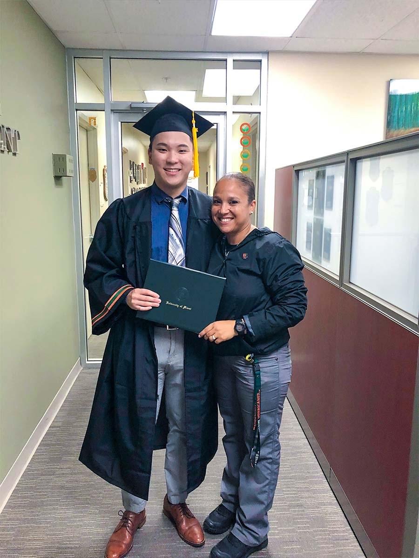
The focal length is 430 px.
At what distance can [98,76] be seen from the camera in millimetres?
3375

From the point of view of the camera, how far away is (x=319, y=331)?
2.38m

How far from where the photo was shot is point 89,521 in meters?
1.91

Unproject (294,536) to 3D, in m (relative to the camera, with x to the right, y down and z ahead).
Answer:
(0.37, 1.10, 1.84)

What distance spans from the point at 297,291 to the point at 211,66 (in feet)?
8.42

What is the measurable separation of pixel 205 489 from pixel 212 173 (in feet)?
7.86

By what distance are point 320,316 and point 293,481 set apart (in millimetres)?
865

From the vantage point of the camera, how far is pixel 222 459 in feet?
7.90

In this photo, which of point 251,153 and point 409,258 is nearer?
point 409,258

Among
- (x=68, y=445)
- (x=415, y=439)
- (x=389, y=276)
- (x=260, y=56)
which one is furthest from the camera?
(x=260, y=56)

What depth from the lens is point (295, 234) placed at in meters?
3.01

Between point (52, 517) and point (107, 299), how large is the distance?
1117 millimetres

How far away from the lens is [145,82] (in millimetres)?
3578

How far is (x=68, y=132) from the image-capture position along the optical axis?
10.7 ft

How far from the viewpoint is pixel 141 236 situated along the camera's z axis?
1.57 metres

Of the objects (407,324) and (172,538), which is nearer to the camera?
(407,324)

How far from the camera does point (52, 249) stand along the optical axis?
2838 millimetres

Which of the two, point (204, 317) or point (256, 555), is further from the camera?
point (256, 555)

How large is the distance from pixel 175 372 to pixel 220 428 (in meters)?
1.26

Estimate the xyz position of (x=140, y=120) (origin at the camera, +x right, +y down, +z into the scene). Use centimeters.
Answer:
(-25, -58, 158)

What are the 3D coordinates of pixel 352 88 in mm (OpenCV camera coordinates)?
(1131, -1514, 3402)

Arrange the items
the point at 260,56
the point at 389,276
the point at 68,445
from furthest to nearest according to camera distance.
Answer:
1. the point at 260,56
2. the point at 68,445
3. the point at 389,276

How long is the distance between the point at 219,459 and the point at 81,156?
8.65 ft
